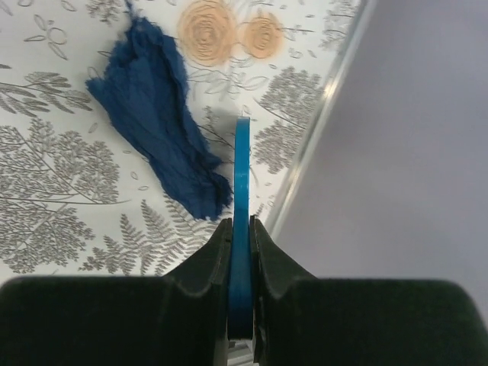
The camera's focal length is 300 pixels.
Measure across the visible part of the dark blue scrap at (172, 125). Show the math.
Real size ~ 13.4 cm
Endpoints: (116, 44), (228, 204)
Size in the image = sqrt((228 - 116)**2 + (204 - 44)**2) = 195 px
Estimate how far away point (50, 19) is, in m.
0.15
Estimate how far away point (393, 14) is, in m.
0.25
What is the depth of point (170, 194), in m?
0.22
